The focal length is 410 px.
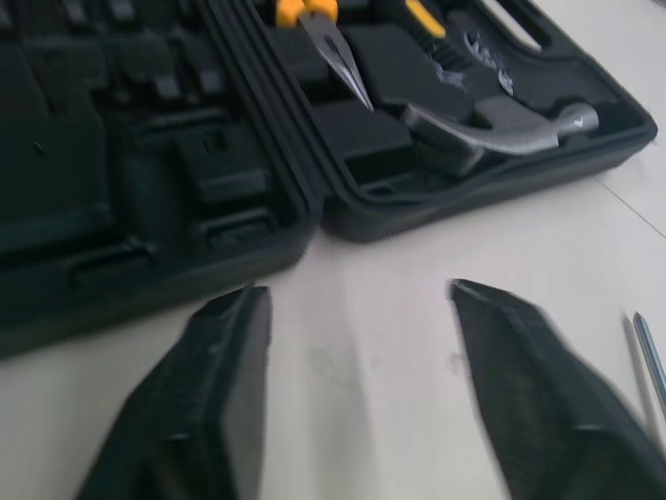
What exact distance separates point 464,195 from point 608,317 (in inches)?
3.42

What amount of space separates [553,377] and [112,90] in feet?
0.608

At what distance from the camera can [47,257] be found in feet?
0.452

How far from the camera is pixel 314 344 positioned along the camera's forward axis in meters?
0.150

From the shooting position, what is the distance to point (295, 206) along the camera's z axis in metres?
0.148

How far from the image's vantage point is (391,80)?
0.193 m

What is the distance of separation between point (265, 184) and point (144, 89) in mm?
71

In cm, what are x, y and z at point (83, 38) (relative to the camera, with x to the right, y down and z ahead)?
(-11.1, -9.5, 18.1)

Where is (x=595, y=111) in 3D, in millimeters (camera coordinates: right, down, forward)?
(137, -72, 210)

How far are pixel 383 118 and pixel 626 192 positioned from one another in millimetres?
156

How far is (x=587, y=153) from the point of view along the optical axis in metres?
0.198

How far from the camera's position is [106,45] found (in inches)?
7.11

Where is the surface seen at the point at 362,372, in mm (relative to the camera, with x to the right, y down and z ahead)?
(11, 43, 147)

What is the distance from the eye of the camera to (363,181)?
0.174m

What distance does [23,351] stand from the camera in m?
0.127

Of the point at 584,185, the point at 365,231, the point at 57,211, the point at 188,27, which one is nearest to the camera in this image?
the point at 57,211

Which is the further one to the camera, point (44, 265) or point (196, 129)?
point (196, 129)

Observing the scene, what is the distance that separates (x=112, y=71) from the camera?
0.569 feet

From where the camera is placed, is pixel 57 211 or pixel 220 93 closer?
pixel 57 211

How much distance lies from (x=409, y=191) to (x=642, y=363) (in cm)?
12.4

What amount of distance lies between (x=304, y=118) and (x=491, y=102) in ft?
0.322

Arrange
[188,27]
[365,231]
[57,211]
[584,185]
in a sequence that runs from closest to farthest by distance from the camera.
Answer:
[57,211], [365,231], [188,27], [584,185]

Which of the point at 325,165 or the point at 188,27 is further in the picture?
the point at 188,27
